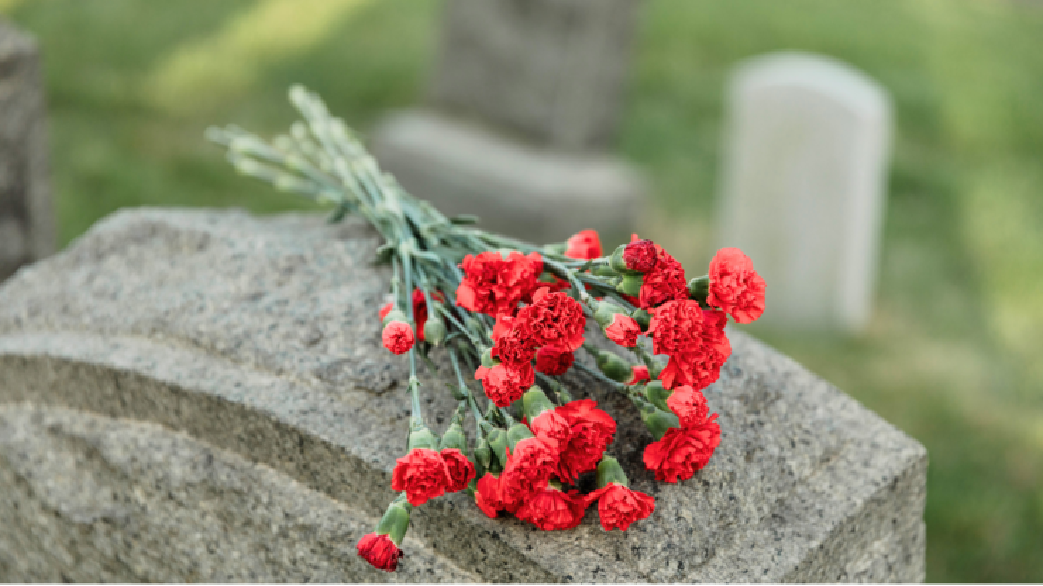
Tell me the distance from the viewpoint to the bouquet of red carnations. In feet, please. No need to be exact. -> 3 feet
How much more distant from the viewpoint is the stone monument base seen at column 508, row 178 than the red carnation flower seen at column 584, row 438? In feet, please. No need to be exact. -> 7 feet
How do pixel column 169, row 4 and pixel column 143, row 364 compare, which is closer to the camera? -> Pixel column 143, row 364
Compared with pixel column 406, row 79, is pixel column 68, row 500 farther from the camera? -> No
What is the direct line distance between the stone monument base seen at column 508, row 178 and the red carnation flower seen at column 584, row 438? In feet, please. No need to be exact. -> 7 feet
